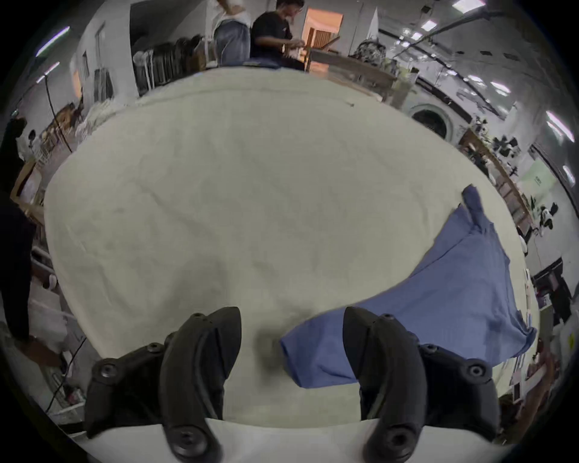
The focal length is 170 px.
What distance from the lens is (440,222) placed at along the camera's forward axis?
0.742 feet

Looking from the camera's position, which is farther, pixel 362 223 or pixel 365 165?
pixel 365 165

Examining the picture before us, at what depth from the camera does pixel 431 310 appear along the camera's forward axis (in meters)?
0.156

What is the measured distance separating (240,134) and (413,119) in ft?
4.949

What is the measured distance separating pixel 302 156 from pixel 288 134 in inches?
2.29

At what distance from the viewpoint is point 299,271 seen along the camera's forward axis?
5.89 inches

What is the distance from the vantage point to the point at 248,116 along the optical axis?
263 millimetres

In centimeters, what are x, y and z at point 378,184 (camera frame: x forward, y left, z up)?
(23.1, -13.5, 7.1)

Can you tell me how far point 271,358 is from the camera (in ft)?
0.366

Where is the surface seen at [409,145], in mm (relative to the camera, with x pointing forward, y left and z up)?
(345, -317, 229)

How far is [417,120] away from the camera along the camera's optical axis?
942mm

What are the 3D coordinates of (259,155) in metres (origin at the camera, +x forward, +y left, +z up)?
(0.213, 0.040, 0.102)

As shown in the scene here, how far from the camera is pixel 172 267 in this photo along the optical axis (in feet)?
0.417

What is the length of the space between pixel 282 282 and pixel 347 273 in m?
0.064

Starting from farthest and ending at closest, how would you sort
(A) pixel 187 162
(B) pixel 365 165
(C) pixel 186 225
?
(B) pixel 365 165 → (A) pixel 187 162 → (C) pixel 186 225

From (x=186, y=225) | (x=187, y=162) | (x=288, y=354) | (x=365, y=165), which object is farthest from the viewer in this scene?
(x=365, y=165)

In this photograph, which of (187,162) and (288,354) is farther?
(187,162)

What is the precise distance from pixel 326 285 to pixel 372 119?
0.472 meters

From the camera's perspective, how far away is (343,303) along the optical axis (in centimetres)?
14.3

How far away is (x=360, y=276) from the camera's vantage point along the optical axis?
0.159 metres

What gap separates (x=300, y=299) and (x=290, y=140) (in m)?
0.223

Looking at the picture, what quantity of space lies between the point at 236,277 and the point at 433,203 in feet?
1.124
